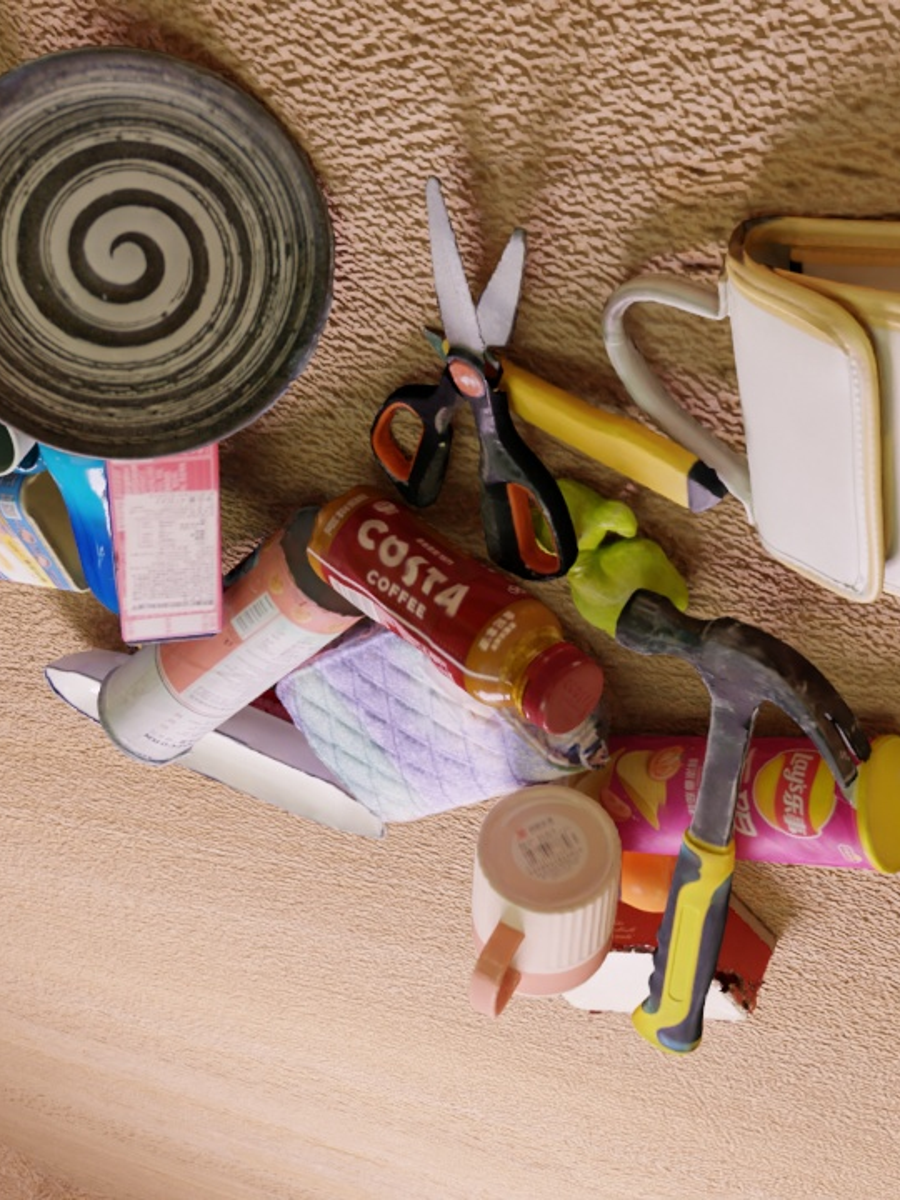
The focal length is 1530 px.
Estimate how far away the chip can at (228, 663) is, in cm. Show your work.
Opposite edges: (98, 704), (320, 513)
Real span across the line of sight: about 17.2 cm
Span in pixels = sqrt((320 - 98)^2 + (704 - 513)^2) = 293 px
Depth = focal length * real span / span in pixels = 1530 * 17.2 / 293 = 89.8 cm
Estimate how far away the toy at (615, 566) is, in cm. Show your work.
Opposite edges: (615, 499), (615, 636)
Real span across the line of sight: about 6.8 cm
Span in pixels = 636 - 499 = 137 px
Depth = focal length * real span / span in pixels = 1530 * 6.8 / 137 = 75.9 cm
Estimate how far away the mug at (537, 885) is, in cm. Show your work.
Opposite edges: (553, 784), (540, 997)
Real span across the line of sight: about 11.8 cm
Span in pixels = sqrt((553 - 540)^2 + (997 - 784)^2) = 213 px
Depth = focal length * real span / span in pixels = 1530 * 11.8 / 213 = 84.8 cm
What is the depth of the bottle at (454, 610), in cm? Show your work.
Opposite edges: (321, 507), (595, 712)
Real span across the line of sight: about 16.9 cm
Span in pixels = sqrt((595 - 321)^2 + (712 - 507)^2) = 342 px
Depth = focal length * real span / span in pixels = 1530 * 16.9 / 342 = 75.6 cm
